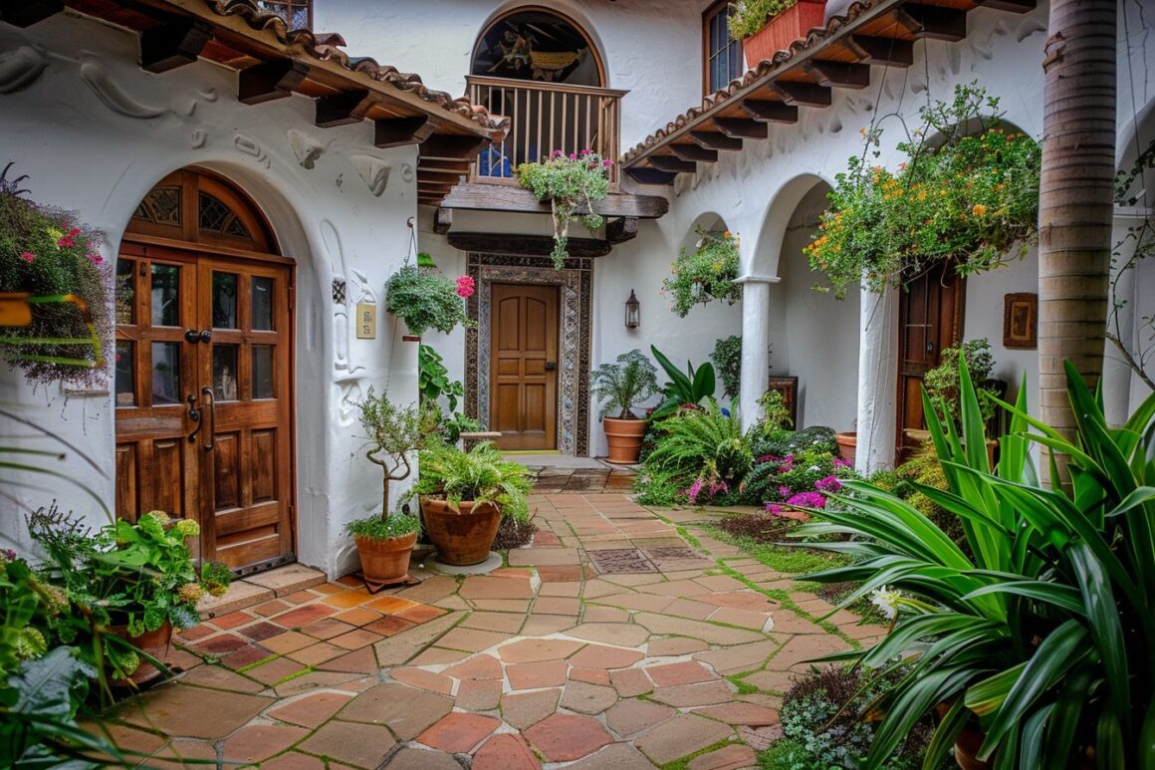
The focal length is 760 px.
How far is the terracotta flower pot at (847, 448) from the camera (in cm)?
671.5
